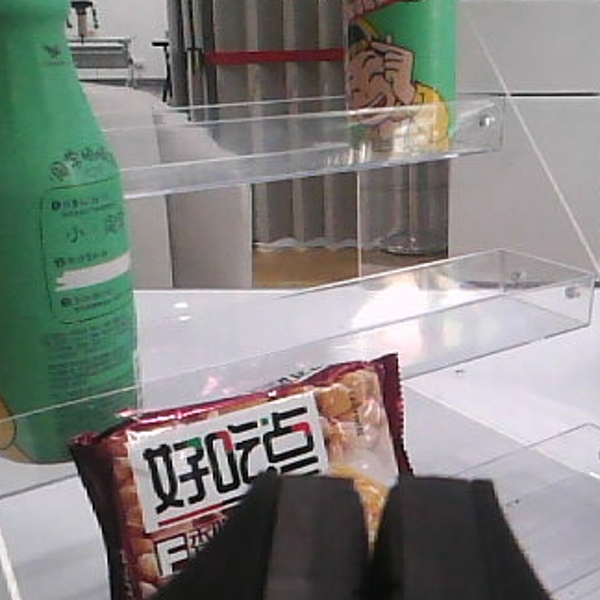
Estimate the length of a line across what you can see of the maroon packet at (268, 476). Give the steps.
Actual size ~ 13.3 cm
Opposite edges: (99, 523), (403, 440)
Apparent size = sqrt((403 - 99)**2 + (523 - 440)**2) = 315 px
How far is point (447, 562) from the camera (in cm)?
9.3
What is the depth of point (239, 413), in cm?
35.3
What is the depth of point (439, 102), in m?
0.517
